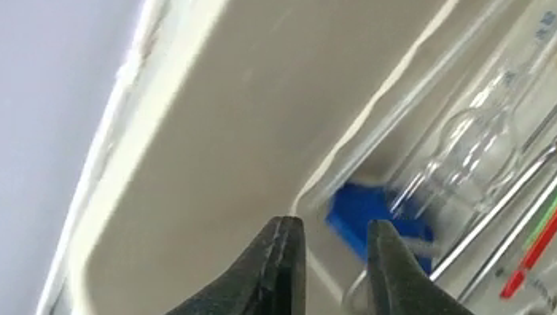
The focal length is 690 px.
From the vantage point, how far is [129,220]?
24.5 centimetres

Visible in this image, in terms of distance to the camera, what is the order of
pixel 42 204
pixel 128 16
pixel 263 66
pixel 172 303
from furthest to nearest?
pixel 42 204, pixel 128 16, pixel 172 303, pixel 263 66

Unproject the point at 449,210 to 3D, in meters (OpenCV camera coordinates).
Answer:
(0.075, 0.023, 0.295)

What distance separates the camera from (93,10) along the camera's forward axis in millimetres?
425

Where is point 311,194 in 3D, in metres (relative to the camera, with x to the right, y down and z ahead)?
(0.016, 0.017, 0.317)

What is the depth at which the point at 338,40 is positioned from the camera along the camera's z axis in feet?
0.75

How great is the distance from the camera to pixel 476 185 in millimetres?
285

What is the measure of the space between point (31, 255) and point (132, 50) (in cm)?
20.2

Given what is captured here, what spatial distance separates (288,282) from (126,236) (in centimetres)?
14.3

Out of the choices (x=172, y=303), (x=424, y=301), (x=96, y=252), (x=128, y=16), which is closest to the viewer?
(x=424, y=301)

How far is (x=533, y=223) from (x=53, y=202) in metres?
0.37

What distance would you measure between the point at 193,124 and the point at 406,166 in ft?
0.39

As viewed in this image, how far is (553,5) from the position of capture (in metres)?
0.25

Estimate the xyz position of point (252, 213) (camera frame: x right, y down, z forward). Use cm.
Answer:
(-1.0, 2.4, 30.3)

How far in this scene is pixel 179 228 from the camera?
10.66 inches

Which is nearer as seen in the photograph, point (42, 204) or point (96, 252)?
point (96, 252)

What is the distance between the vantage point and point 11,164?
0.47 metres

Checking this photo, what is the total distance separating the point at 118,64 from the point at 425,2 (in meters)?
0.28

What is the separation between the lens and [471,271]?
0.30m

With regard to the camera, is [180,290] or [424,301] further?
[180,290]

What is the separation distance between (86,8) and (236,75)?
24.2 cm

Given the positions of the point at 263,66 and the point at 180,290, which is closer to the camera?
the point at 263,66

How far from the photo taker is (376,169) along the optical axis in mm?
304
